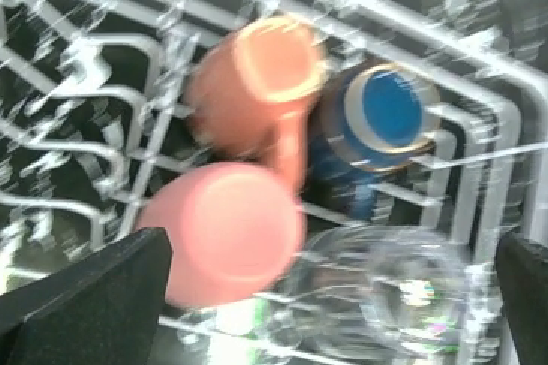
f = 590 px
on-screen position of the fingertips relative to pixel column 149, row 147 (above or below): below
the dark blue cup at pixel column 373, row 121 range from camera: 31.2 centimeters
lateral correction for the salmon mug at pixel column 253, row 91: 4.1 centimeters left
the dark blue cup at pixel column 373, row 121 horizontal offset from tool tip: 1.9 centimeters right
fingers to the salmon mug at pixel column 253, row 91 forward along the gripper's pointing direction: 13.1 centimeters
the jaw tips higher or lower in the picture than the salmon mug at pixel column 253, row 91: lower
